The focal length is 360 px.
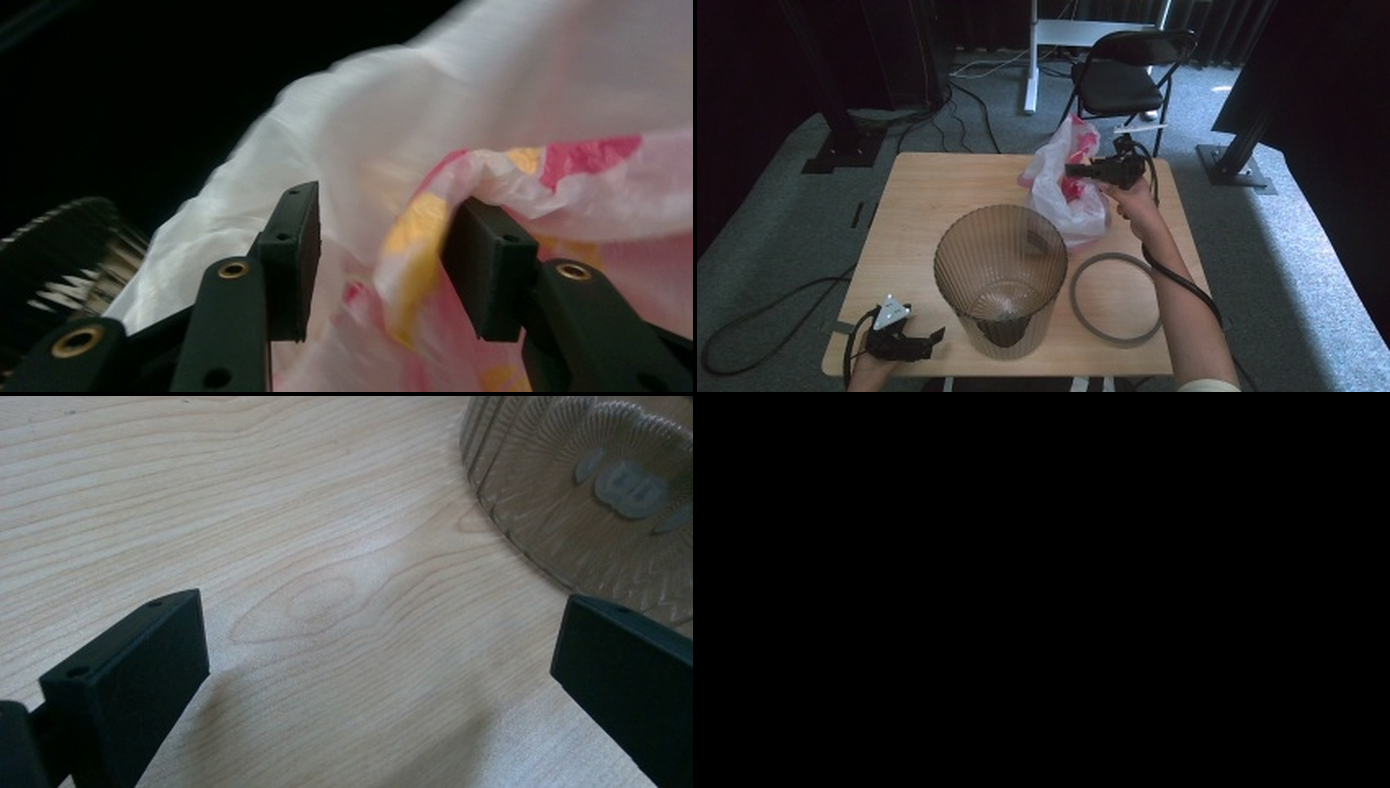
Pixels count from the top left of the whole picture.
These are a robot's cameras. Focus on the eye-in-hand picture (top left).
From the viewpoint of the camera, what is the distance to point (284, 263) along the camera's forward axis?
80 mm

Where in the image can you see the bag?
(523, 123)
